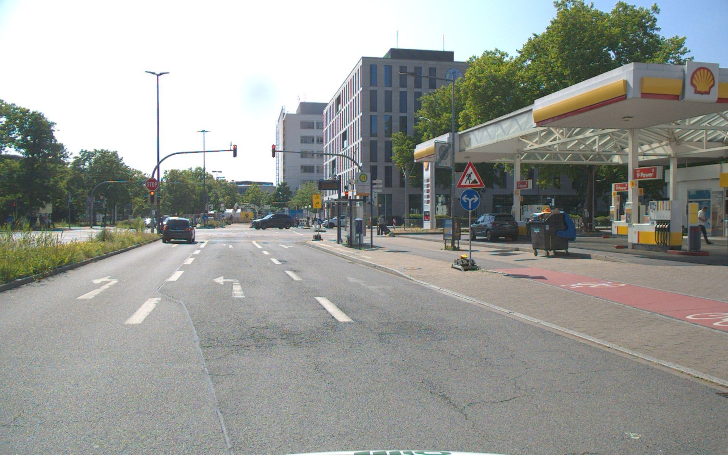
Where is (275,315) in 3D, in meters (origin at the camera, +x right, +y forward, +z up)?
(-1.54, 9.95, -1.41)

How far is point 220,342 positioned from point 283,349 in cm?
91

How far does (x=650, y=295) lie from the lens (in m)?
11.8

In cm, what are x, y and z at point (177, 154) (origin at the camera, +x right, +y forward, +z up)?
(-1409, 4484, 485)

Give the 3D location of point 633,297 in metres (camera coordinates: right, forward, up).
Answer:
(5.04, 11.72, -1.34)

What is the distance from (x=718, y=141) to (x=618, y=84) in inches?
994

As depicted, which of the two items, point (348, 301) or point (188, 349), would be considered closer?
point (188, 349)

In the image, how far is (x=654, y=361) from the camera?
708cm

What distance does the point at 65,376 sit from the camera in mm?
5840

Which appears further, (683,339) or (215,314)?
(215,314)

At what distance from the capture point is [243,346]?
24.5 feet

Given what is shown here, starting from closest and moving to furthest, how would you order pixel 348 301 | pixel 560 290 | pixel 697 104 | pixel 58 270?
pixel 348 301 < pixel 560 290 < pixel 58 270 < pixel 697 104

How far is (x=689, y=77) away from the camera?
19.6 meters

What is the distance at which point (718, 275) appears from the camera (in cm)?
1418

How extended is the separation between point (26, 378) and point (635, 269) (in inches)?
577

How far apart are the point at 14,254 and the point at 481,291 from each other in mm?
9956

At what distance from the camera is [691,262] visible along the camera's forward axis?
60.5 ft

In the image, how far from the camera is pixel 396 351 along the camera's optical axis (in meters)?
7.33

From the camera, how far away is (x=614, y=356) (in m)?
7.20

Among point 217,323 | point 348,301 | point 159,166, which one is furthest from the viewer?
point 159,166

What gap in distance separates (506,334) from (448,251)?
56.4ft

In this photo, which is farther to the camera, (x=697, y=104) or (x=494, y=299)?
(x=697, y=104)

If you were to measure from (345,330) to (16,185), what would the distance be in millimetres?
79810
